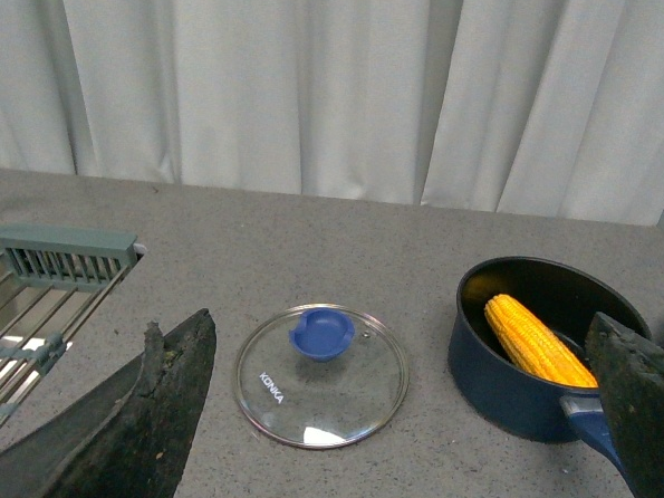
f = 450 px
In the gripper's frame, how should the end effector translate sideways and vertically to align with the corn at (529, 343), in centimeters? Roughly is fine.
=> You'd move 15 centimeters right and 21 centimeters down.
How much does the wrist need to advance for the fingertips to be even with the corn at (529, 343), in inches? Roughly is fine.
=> Around 9 inches forward.
